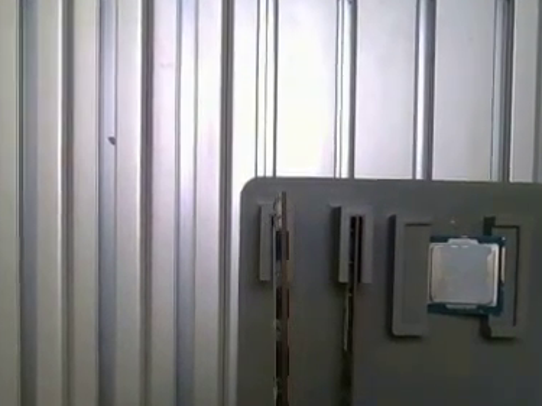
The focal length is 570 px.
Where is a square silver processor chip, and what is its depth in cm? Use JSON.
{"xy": [464, 266], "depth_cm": 27.0}
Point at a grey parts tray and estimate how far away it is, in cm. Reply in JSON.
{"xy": [456, 393], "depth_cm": 28.2}
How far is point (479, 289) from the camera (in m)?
0.270
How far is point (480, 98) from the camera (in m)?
0.282
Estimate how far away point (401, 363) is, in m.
0.282
